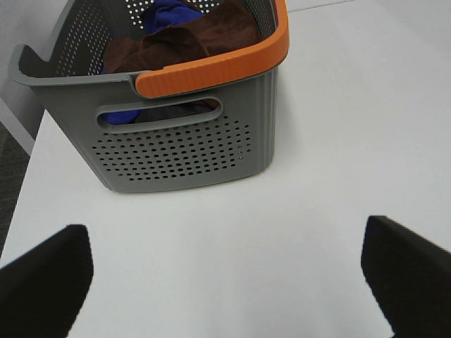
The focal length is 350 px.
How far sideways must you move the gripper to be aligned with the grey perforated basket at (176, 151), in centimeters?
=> left 4.8
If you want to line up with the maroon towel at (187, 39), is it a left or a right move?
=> left
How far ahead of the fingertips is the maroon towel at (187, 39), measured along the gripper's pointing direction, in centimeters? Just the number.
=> 42.3
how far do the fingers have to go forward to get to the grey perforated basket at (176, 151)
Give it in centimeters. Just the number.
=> 25.2
